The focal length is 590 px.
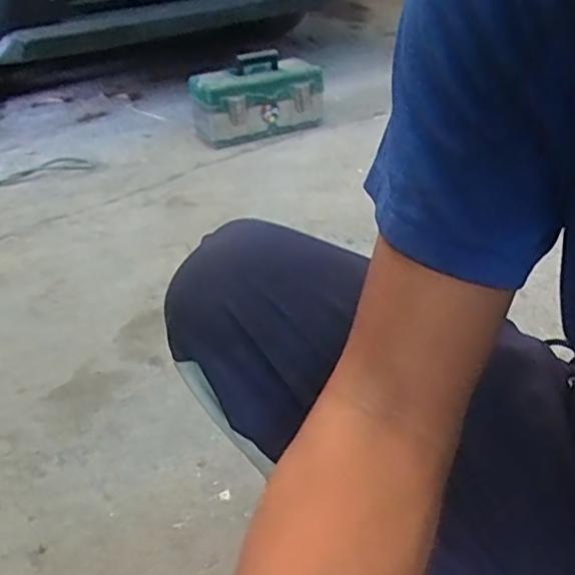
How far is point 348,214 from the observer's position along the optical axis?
1.220 m

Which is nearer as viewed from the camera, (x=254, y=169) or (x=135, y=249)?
(x=135, y=249)

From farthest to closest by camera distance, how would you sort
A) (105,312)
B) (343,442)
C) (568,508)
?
(105,312) > (568,508) > (343,442)

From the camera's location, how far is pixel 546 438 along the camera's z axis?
37.6cm

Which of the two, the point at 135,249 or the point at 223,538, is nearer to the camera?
the point at 223,538

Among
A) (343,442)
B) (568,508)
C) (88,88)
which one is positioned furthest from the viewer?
(88,88)

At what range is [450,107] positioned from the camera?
0.840 ft

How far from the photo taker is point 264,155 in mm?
1529

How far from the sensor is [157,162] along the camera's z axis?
1.582 m

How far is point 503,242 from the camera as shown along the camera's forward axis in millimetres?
274

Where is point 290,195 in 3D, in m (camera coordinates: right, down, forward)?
(0.006, -0.205, 1.319)

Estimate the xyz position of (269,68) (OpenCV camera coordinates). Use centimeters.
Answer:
(-4.7, -59.1, 159.0)

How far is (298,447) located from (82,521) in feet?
1.623

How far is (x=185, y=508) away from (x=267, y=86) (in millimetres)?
1206

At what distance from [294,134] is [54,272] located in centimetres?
79.0

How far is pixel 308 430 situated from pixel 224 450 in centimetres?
47.5

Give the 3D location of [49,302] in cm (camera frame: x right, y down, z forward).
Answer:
(-42.3, 2.6, 104.5)

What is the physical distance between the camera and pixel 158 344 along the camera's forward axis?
3.078ft

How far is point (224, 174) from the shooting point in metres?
1.469

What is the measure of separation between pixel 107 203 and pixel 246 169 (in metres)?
0.347

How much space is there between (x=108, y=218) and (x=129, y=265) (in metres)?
0.227

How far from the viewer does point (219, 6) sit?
1.664 metres

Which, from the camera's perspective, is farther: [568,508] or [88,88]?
[88,88]
